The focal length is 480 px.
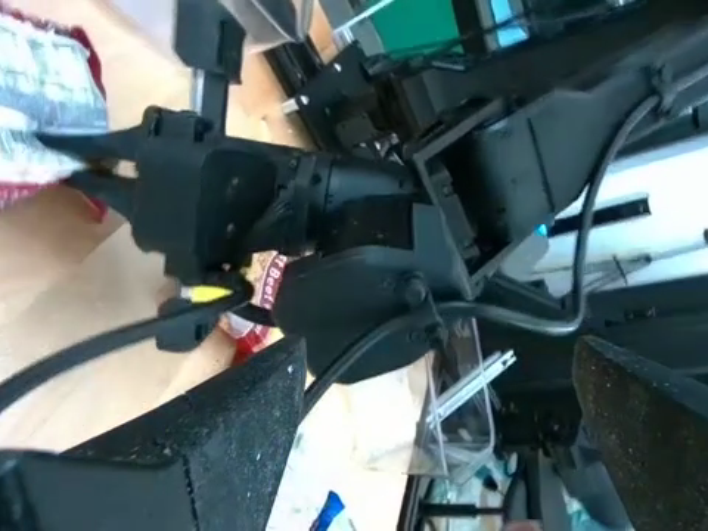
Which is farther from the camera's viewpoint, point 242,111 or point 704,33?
point 242,111

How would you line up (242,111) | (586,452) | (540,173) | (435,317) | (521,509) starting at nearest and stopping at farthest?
1. (435,317)
2. (540,173)
3. (242,111)
4. (586,452)
5. (521,509)

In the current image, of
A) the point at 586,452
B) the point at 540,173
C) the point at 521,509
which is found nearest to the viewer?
the point at 540,173

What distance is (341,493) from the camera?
1.490 feet

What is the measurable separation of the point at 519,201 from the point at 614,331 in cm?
43.0

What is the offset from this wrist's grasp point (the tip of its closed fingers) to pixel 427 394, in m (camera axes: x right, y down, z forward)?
(0.082, 0.157, 0.540)

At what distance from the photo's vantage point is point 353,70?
0.579 m

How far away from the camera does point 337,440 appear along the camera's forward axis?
18.21 inches

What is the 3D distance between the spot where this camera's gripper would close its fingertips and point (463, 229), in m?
0.135

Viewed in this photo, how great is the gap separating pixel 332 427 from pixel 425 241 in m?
0.322

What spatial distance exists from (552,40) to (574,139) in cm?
20.8

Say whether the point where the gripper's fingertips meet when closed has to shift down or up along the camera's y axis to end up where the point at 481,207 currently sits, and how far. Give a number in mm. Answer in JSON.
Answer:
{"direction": "up", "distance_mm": 49}

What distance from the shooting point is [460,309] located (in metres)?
0.193

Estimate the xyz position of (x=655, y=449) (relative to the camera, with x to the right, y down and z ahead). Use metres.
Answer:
(0.049, 0.030, 0.073)

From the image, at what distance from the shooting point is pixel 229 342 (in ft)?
1.225

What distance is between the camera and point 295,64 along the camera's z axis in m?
0.502

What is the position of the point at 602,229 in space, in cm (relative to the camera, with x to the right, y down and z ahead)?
(168.7, -24.5, 309.8)

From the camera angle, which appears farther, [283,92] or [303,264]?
[283,92]

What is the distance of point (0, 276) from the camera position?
257 millimetres

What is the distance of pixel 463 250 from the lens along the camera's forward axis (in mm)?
233

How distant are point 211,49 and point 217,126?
3.6 centimetres

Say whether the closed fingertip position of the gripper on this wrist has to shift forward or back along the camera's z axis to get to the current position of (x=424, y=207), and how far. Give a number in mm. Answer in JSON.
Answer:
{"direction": "forward", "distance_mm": 99}

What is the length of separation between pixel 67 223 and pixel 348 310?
19.7 cm

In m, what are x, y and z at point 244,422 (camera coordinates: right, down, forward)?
(-0.017, 0.024, 0.075)

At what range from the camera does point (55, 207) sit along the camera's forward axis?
0.943ft

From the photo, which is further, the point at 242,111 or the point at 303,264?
the point at 242,111

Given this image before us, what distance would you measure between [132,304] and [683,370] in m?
3.064
